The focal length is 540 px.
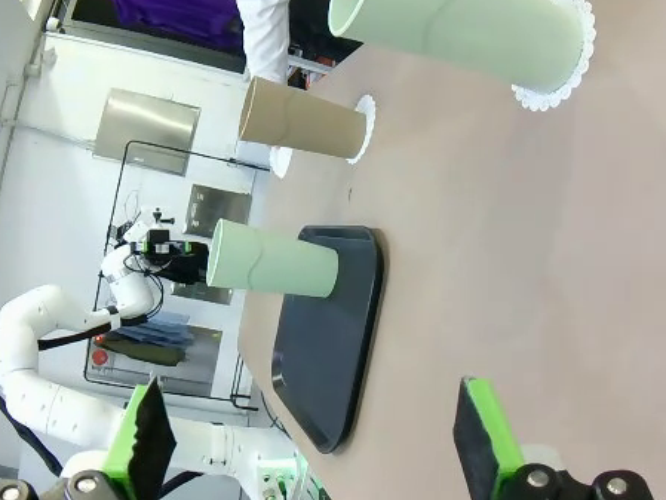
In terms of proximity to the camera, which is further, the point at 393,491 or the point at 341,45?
the point at 341,45

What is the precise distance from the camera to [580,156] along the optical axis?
0.315m

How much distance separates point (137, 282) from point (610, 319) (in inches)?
46.66

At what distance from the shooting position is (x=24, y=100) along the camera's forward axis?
4034 millimetres

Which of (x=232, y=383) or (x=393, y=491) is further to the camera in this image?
(x=232, y=383)

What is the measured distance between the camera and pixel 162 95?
429.3cm

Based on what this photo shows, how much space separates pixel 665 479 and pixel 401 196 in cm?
39.9

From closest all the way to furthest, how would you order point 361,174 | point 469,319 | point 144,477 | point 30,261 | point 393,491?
point 144,477 → point 469,319 → point 393,491 → point 361,174 → point 30,261

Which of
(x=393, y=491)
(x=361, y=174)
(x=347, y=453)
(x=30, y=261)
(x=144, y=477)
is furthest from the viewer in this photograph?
(x=30, y=261)

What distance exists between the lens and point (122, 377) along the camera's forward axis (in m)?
4.210

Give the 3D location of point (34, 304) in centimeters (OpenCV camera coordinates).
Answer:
(-65.6, 12.3, 105.7)

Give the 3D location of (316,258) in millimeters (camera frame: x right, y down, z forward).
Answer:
(-20, 11, 681)

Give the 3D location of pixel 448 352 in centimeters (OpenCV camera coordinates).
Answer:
(9.3, 8.2, 42.0)

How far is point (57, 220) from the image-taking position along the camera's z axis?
4082mm

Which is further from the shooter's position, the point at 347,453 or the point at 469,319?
the point at 347,453

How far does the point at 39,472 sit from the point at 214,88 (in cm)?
376.1

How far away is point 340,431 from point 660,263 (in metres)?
0.397

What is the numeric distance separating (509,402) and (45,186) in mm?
4555

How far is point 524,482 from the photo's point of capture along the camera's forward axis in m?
0.094

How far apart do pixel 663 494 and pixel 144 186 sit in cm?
443.9

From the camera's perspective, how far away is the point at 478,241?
412mm

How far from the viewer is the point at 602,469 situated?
0.820ft

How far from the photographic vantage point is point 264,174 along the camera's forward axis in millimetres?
4471
